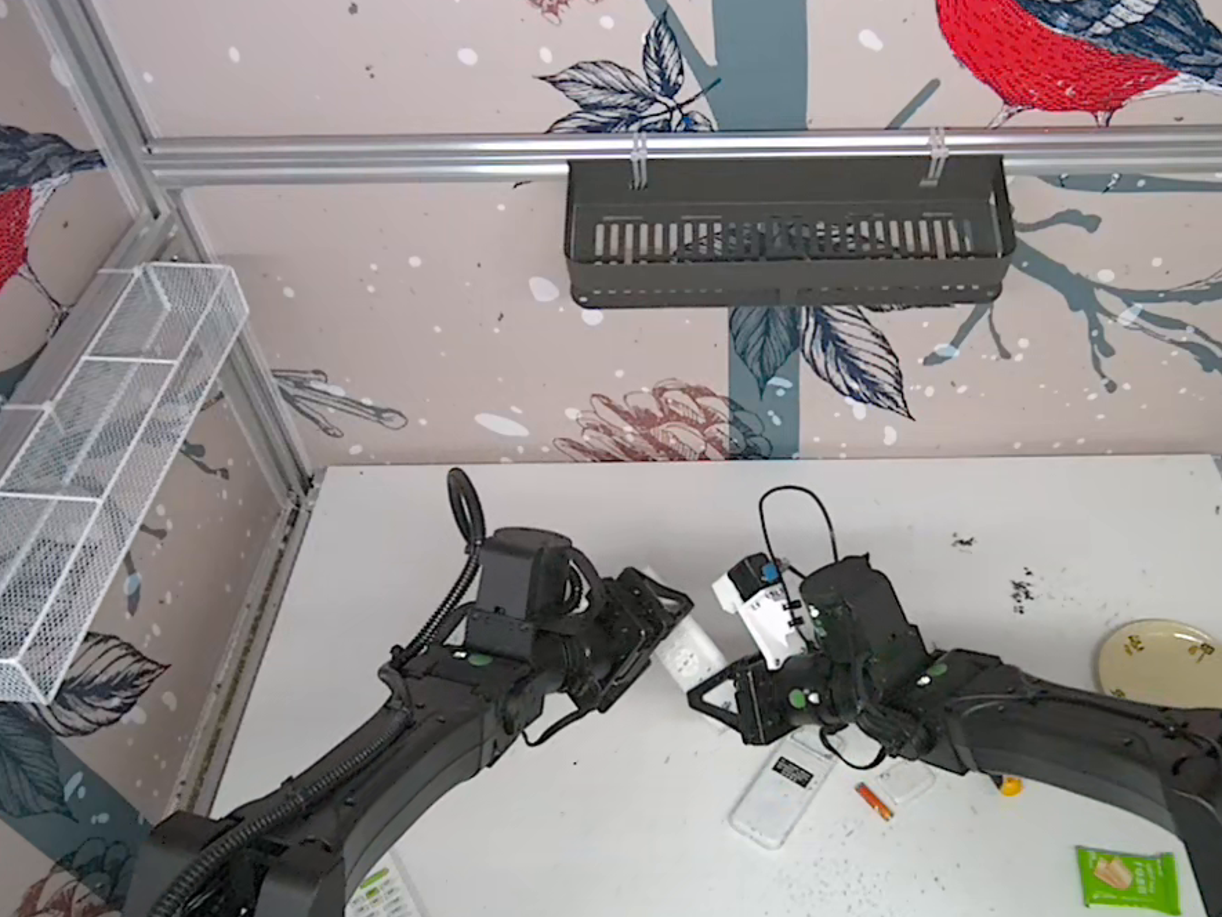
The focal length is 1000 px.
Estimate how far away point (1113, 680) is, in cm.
101.8
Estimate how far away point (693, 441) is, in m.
1.239
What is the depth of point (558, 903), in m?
0.890
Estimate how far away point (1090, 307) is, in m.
1.111
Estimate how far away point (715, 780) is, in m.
0.964
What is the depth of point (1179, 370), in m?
1.168
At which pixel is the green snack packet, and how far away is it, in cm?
(1139, 880), 88.4 cm
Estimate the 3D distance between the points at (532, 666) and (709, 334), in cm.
55.6
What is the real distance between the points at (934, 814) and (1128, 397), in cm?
57.7
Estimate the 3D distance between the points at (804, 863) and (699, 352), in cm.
57.6
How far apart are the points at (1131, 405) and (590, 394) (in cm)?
65.1
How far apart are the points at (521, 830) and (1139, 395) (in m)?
0.855
